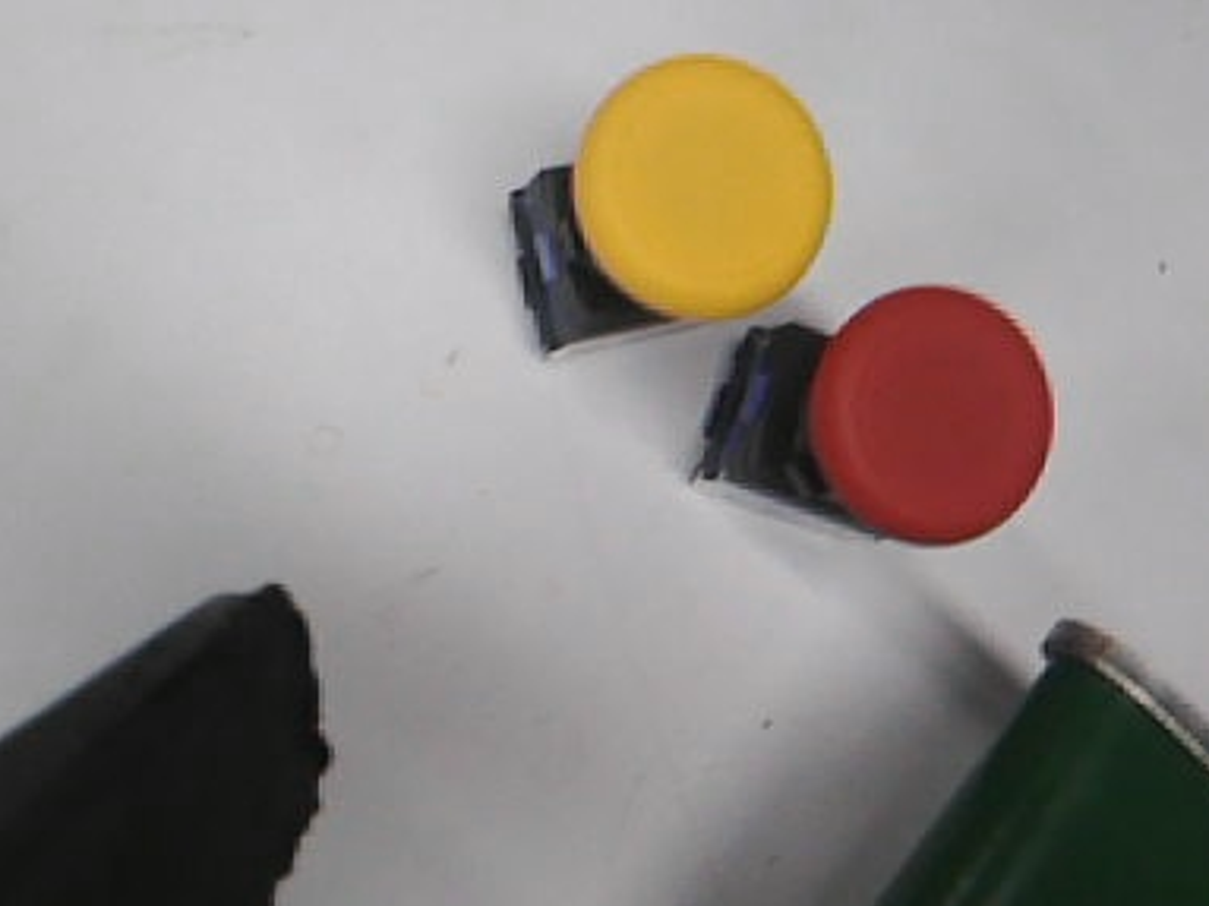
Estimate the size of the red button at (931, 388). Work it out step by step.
Actual size ≈ 3.7 cm
Edge pixels: (931, 288), (931, 541)
Size in pixels = 541 − 288 = 253 px
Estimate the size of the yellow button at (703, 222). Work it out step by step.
Actual size ≈ 3.8 cm
Edge pixels: (703, 58), (703, 317)
Size in pixels = 317 − 58 = 259 px
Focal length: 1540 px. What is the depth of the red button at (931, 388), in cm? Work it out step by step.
Distance = focal length × actual size ÷ size in pixels = 1540 × 3.7 ÷ 253 = 22.5 cm
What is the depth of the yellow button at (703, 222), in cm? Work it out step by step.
Distance = focal length × actual size ÷ size in pixels = 1540 × 3.8 ÷ 259 = 22.6 cm
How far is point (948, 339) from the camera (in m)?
0.230
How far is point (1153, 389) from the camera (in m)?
0.322
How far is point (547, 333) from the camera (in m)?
0.267
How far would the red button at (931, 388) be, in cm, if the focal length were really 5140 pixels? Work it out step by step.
Distance = focal length × actual size ÷ size in pixels = 5140 × 3.7 ÷ 253 = 75.2 cm
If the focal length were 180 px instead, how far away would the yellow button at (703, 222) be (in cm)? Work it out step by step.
Distance = focal length × actual size ÷ size in pixels = 180 × 3.8 ÷ 259 = 2.6 cm
